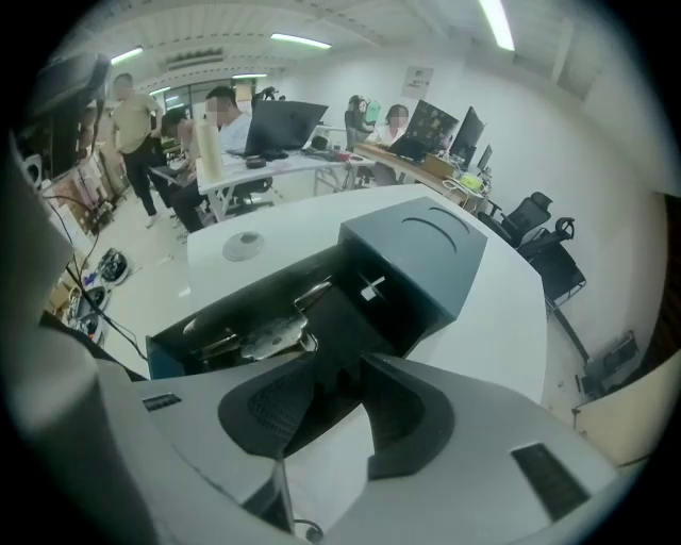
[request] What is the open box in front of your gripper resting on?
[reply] On the white table
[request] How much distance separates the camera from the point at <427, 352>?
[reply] Roughly 17.7 cm.
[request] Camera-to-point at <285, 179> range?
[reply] Roughly 212.5 cm.
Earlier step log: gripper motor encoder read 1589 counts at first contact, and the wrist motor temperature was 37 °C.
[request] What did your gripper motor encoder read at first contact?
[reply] The gripper motor encoder read 1589 counts at first contact.
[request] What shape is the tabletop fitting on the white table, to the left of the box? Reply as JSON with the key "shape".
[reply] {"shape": "round"}
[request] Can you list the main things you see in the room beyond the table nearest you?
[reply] I can see several people, desks with computer monitors, black office chairs, cables on the floor and ceiling lights.
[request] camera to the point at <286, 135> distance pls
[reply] Roughly 64.7 cm.
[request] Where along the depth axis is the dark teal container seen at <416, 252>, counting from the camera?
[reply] Roughly 17.7 cm.
